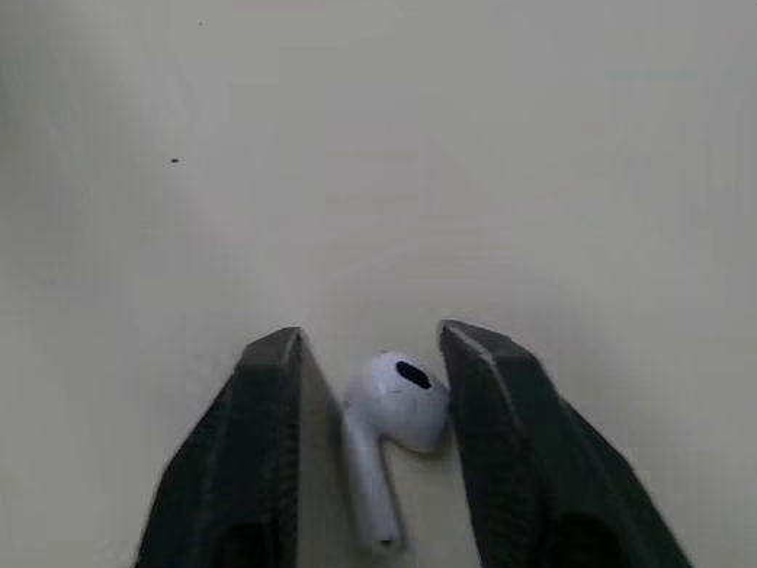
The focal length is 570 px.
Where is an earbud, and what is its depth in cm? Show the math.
Position in the image: (394, 401)
Edge pixels: (354, 523), (414, 361)
Apparent size = √((414 − 354)² + (523 − 361)²) = 173 px
True size ≈ 2.8 cm
Depth = focal length × true size / apparent size = 570 × 2.8 / 173 = 9.2 cm
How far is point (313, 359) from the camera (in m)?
0.10
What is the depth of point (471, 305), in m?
0.11
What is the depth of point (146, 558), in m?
0.06
